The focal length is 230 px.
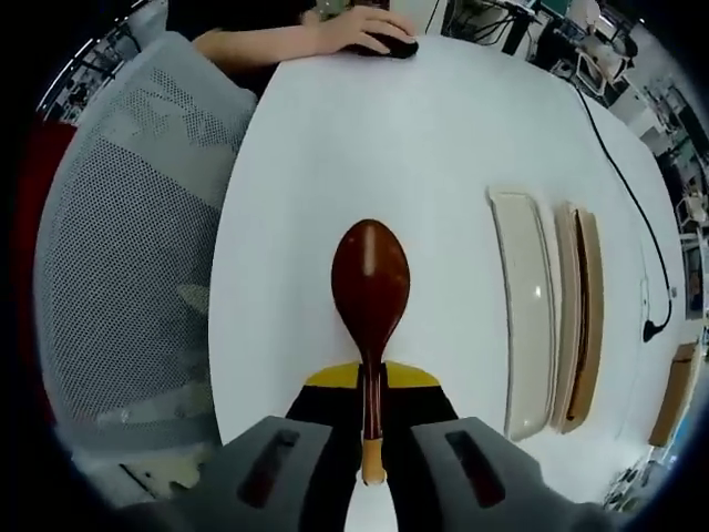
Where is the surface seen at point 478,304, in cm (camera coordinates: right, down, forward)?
(9.0, 3.5, 16.8)

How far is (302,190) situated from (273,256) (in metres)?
0.062

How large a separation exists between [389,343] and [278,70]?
1.225 ft

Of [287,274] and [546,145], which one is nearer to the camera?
[287,274]

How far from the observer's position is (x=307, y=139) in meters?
0.204

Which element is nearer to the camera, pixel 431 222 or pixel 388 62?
pixel 431 222

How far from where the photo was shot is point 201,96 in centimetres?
16.3

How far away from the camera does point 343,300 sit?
120 mm

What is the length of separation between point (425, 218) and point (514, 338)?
128mm

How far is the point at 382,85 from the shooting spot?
0.728 feet

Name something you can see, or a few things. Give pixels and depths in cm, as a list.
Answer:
- dark reddish-brown wooden spoon (370, 290): 11.7 cm
- white tabletop (443, 144): 20.0 cm
- cutlery case (524, 306): 16.6 cm

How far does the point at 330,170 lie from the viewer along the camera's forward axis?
19.5 cm

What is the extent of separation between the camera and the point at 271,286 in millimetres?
174

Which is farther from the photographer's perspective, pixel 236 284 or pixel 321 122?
pixel 321 122

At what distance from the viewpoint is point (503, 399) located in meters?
0.149

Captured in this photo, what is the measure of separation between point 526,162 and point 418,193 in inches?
5.68

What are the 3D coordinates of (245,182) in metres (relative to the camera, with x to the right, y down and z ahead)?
(-0.115, -0.074, 0.196)

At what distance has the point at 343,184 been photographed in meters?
0.192
